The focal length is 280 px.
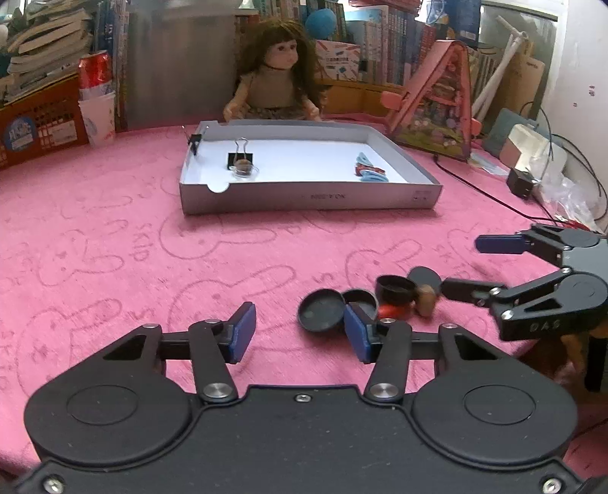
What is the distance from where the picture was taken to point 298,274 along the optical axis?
8.87 inches

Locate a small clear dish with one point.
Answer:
(245, 170)

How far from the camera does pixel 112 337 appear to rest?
0.16 meters

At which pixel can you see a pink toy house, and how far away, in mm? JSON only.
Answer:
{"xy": [437, 110], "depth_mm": 486}

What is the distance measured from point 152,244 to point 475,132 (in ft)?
2.08

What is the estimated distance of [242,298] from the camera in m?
0.20

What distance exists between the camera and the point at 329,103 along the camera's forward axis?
614 millimetres

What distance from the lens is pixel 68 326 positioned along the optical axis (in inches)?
5.93

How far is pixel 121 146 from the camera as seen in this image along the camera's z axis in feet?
1.33

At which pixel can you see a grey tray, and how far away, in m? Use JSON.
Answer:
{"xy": [312, 196], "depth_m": 0.285}

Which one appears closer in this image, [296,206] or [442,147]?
[296,206]

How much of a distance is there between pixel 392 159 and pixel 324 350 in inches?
13.53

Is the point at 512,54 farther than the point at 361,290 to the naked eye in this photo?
Yes

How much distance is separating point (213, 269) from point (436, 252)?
216mm

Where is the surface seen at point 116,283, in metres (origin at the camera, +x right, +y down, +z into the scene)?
(-0.151, 0.035, 0.191)

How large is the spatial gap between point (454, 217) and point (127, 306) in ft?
1.22

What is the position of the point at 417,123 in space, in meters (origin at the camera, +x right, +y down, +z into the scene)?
(0.228, -0.232, 0.501)

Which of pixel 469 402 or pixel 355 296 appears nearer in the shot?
pixel 469 402

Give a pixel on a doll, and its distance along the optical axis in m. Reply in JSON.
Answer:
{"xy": [276, 82], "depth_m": 0.479}

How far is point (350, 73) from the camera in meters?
0.59

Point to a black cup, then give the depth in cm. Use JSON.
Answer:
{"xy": [395, 290], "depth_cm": 19.8}

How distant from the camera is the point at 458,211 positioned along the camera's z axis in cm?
34.5
